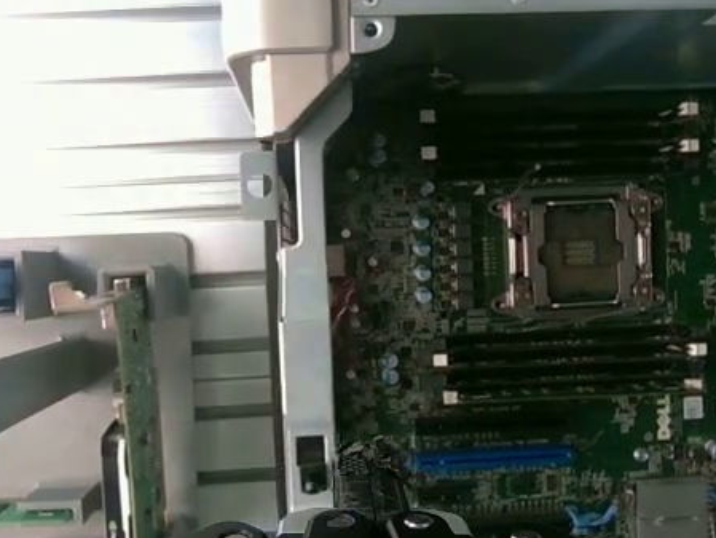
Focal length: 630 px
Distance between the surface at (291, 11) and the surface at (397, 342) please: 205 millimeters.
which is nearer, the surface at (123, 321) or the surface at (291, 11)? The surface at (291, 11).
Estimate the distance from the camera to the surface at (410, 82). 324 millimeters.
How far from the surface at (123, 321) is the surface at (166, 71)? 161 millimeters.
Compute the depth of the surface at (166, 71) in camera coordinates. 370 millimeters.
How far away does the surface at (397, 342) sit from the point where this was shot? 361 millimeters.
